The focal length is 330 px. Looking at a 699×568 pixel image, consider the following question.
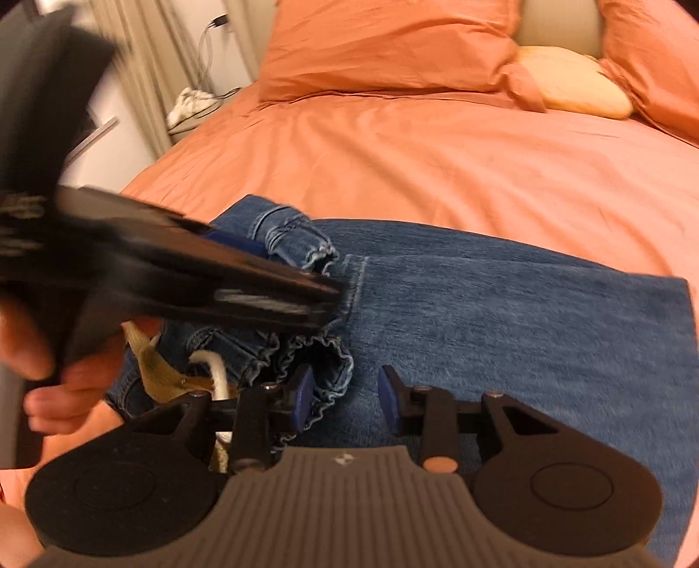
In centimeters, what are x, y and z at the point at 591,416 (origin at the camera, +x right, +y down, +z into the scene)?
(14.5, 7.0, 14.3)

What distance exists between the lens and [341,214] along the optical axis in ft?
1.089

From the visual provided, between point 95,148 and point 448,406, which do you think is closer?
point 448,406

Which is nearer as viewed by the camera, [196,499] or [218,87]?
[196,499]

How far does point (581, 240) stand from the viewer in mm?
217

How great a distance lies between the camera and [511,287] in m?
0.207

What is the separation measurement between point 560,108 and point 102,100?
1.769m

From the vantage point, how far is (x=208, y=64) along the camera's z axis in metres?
1.210

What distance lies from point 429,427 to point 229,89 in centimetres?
171.5

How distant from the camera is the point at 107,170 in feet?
3.889

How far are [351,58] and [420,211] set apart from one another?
441mm

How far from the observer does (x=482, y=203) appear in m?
0.276

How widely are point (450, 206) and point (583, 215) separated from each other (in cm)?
13.1

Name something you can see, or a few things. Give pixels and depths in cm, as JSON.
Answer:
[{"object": "orange bed", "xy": [437, 162], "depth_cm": 33.6}]

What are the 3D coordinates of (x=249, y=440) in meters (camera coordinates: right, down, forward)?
(-0.022, 0.032, 0.066)

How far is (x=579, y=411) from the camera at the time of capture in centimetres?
14.7

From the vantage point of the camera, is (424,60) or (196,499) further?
(424,60)

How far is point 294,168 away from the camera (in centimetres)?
43.1
